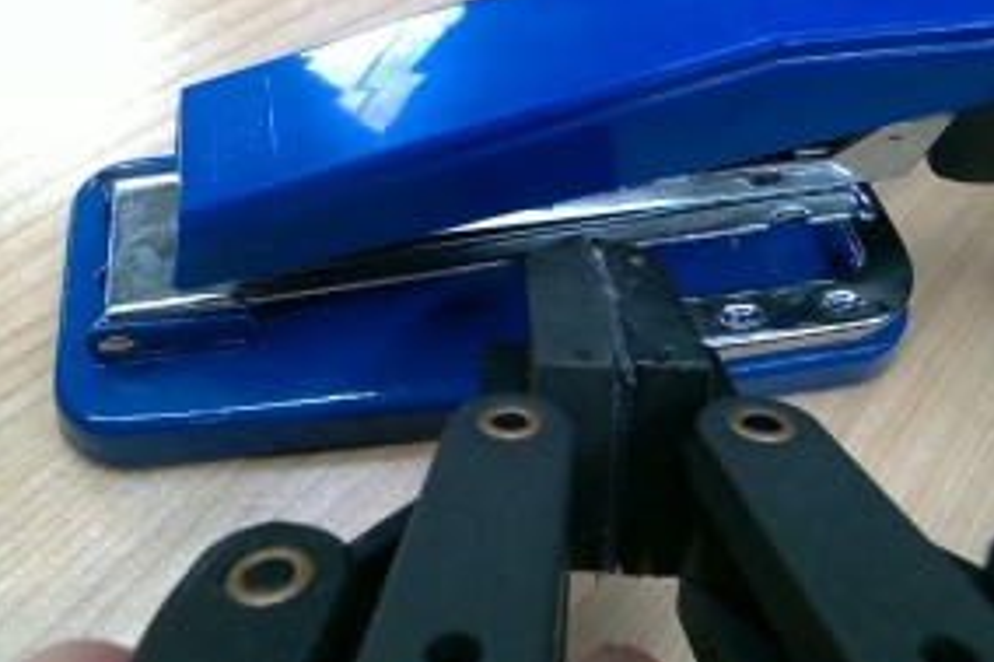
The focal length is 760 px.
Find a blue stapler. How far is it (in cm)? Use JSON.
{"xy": [540, 190], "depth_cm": 8.6}
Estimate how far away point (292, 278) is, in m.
0.106
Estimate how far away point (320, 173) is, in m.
0.087
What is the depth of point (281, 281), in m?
0.106
